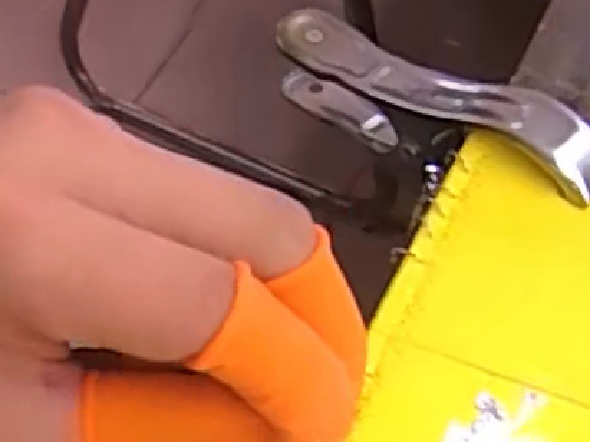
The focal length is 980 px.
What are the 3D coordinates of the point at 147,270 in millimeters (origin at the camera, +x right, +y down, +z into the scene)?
(-27, 9, 181)

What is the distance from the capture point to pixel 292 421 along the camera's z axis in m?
0.193

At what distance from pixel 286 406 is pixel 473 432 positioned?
50mm

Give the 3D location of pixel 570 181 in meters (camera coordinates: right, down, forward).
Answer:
(0.072, -0.010, 0.258)

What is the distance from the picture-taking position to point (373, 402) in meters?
0.223

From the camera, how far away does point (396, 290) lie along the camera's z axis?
0.242 metres

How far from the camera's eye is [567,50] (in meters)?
0.306

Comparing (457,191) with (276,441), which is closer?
(276,441)

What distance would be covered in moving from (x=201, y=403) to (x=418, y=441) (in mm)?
49

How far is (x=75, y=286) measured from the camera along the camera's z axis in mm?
174

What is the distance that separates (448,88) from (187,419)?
13.3cm

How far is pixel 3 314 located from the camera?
180mm

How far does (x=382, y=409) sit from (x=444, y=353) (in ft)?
0.068

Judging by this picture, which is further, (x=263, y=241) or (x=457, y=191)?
(x=457, y=191)

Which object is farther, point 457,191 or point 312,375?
point 457,191

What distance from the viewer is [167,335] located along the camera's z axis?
0.181m

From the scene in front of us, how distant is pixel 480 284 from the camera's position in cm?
24.1

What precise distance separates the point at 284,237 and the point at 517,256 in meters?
0.075

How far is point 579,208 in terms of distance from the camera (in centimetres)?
25.5

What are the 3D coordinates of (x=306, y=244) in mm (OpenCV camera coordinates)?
(2, 5, 202)

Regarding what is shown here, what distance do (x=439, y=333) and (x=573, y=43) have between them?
12.2cm
